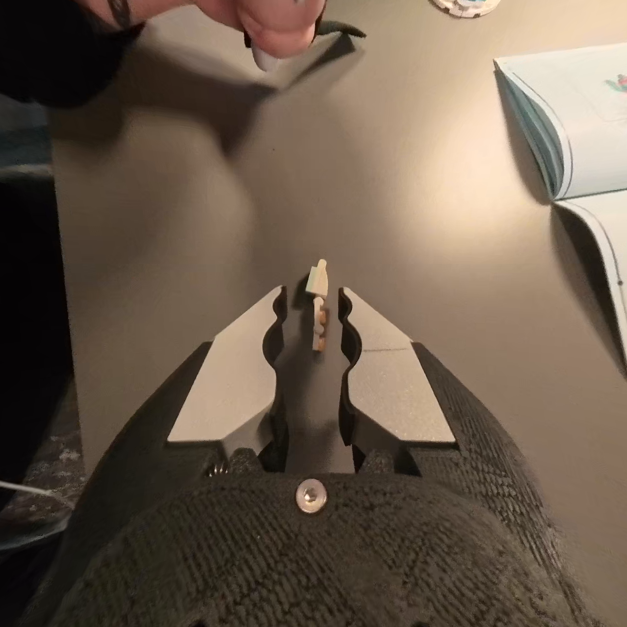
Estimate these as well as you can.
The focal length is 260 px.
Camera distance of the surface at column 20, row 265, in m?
0.218 m.

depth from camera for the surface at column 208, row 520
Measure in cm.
4.7 cm.

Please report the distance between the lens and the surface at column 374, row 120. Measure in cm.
19.2 cm.

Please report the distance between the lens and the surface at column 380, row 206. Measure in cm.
17.8 cm.

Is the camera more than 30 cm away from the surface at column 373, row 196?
No.

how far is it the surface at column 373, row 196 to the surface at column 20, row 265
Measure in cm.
28.8 cm.

